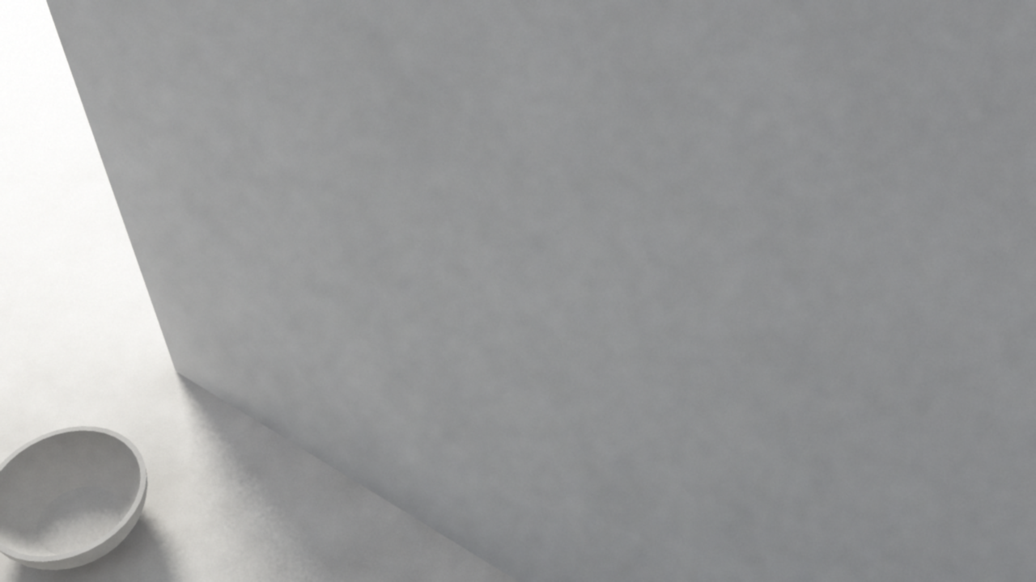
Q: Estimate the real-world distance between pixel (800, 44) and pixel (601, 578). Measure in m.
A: 0.325m
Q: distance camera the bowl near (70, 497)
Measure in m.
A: 0.674m
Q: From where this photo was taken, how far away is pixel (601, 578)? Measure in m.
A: 0.578m
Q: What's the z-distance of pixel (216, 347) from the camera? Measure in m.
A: 0.682m
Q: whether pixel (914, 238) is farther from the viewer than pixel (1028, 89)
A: Yes
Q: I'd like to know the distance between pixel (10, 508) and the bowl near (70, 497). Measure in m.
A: 0.031m
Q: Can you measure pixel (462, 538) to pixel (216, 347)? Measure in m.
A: 0.174m
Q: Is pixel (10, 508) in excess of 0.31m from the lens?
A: Yes
